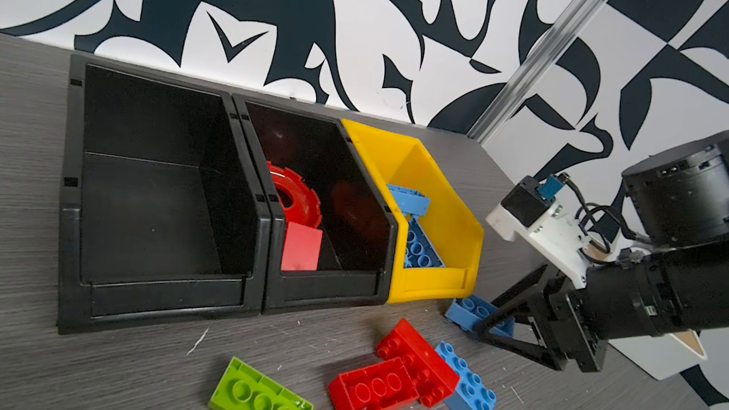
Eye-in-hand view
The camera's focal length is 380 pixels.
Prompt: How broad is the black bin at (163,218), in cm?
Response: 12.2 cm

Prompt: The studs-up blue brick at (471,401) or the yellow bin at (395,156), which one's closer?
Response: the studs-up blue brick

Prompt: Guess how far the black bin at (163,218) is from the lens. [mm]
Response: 327 mm

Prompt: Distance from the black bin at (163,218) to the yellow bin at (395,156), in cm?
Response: 28.6 cm

